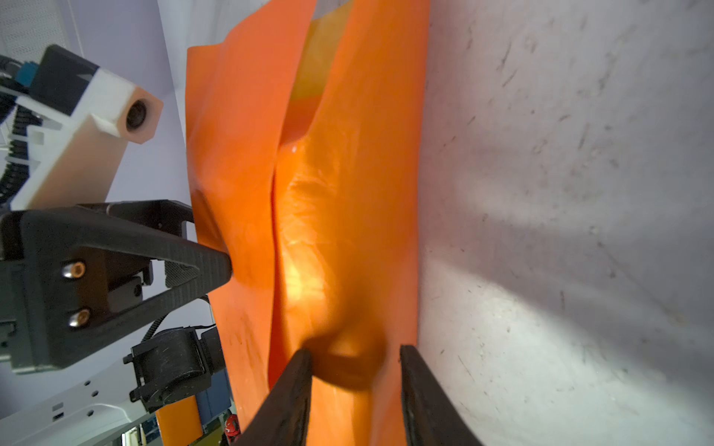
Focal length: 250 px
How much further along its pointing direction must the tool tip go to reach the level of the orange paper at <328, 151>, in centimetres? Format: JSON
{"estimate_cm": 1.6}
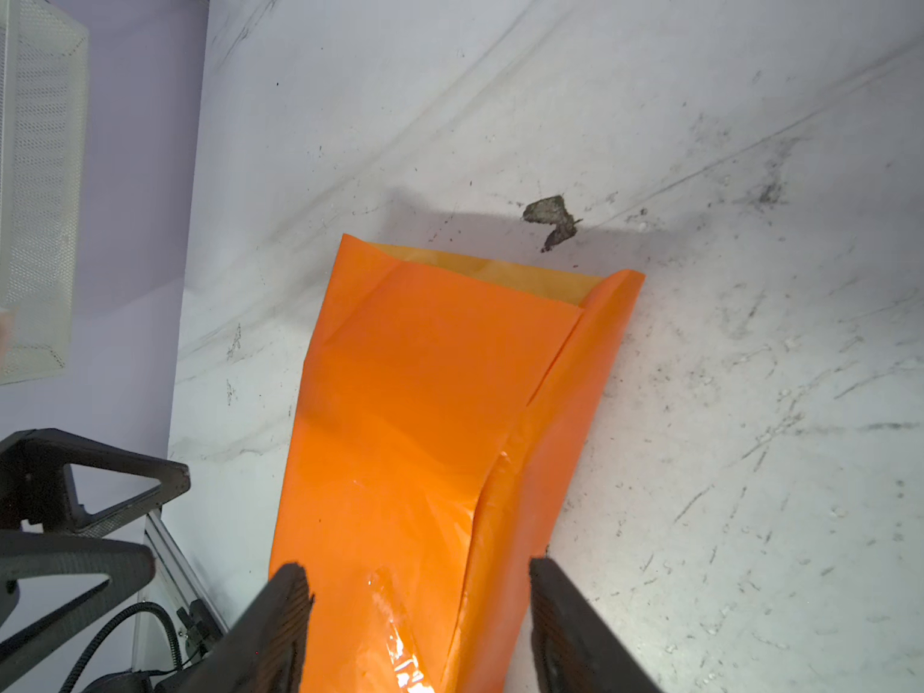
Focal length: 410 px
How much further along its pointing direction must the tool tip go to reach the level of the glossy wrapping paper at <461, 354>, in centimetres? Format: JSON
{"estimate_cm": 9.5}
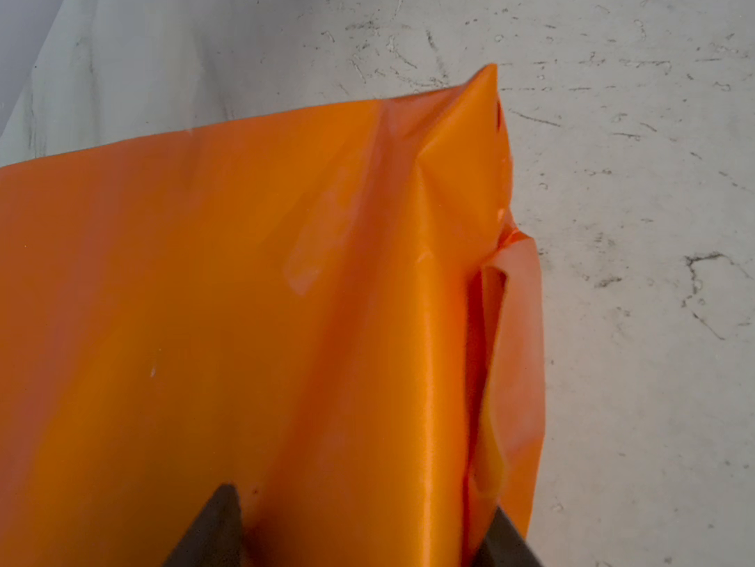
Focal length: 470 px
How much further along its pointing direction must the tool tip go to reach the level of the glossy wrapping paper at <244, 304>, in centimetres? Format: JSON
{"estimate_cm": 3.3}
